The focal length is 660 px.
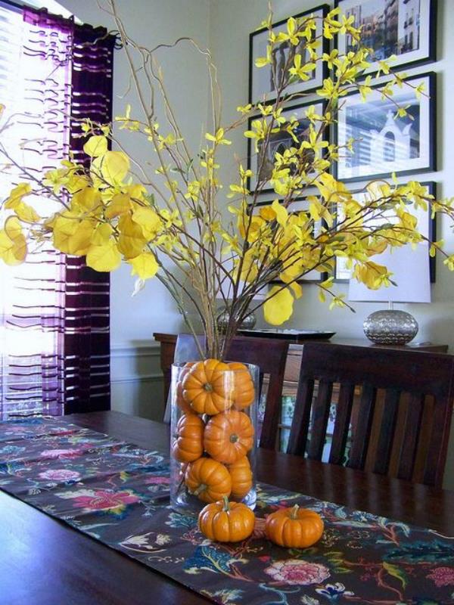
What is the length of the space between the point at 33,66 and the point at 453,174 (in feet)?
6.07

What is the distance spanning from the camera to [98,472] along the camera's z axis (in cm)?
130

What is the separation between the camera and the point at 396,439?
2098 millimetres

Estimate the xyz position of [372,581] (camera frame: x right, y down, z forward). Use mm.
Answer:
(178, 341, 808)

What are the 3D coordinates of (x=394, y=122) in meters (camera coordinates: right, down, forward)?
(0.70, -0.75, 2.75)

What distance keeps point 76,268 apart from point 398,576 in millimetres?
2373

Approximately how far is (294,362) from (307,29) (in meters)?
1.77

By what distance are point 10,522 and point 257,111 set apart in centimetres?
265

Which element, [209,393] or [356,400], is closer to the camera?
[209,393]

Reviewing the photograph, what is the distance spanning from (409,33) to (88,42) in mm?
1396

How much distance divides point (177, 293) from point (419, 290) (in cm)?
149

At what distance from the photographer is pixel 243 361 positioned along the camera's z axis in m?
1.79

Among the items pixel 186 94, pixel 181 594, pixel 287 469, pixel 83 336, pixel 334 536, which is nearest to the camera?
pixel 181 594

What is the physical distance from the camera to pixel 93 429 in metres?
1.70

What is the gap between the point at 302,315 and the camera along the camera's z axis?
10.4 feet

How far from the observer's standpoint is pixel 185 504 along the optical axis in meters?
1.04

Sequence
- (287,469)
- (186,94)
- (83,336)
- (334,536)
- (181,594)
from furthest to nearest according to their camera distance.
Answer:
(186,94) → (83,336) → (287,469) → (334,536) → (181,594)

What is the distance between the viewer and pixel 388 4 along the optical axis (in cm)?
281

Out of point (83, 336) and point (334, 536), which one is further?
point (83, 336)

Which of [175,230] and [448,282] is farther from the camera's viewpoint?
[448,282]

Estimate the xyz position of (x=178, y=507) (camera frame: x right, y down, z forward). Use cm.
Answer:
(-8, 33, 105)

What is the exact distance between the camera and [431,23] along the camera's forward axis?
2637mm

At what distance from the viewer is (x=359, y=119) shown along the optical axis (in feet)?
9.45
